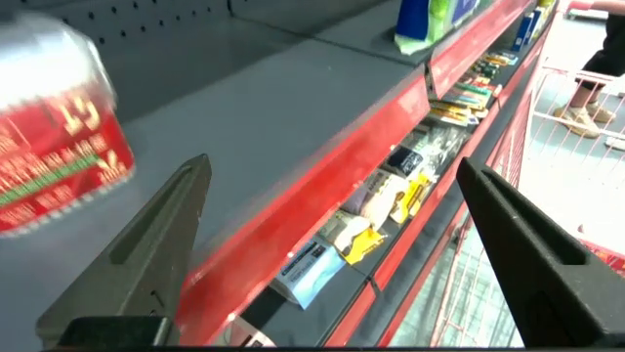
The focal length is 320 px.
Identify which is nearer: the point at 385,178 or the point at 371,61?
the point at 371,61

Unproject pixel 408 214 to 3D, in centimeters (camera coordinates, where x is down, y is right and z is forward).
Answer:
(7.8, 22.3, 72.5)

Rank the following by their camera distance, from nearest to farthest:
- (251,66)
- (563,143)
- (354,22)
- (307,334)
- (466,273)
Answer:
(251,66) → (354,22) → (307,334) → (466,273) → (563,143)

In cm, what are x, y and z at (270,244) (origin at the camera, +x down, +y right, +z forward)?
(4.1, -2.5, 20.4)

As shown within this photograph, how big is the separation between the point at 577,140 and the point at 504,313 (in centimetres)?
122.3

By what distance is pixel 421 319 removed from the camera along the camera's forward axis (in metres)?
1.05

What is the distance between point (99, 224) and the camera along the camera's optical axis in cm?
18.9

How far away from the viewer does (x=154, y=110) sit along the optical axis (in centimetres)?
28.8

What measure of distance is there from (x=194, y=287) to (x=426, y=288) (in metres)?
1.11

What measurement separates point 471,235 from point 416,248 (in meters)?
0.31

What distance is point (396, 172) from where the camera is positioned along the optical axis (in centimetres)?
71.1

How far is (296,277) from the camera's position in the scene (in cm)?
58.2

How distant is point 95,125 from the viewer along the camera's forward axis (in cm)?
17.8

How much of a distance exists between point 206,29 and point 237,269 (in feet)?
1.27

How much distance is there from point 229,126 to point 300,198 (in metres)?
0.09

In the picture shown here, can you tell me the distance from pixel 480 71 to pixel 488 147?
12.22 inches

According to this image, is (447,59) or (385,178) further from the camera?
(385,178)

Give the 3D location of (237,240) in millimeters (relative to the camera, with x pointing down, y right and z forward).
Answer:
(35, -43, 189)

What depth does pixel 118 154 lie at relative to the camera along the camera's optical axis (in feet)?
0.65

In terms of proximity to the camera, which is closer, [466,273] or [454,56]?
[454,56]

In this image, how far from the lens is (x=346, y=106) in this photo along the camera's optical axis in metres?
0.28

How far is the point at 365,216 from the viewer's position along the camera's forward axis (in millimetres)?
685

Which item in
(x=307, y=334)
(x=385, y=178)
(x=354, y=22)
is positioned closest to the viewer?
(x=354, y=22)
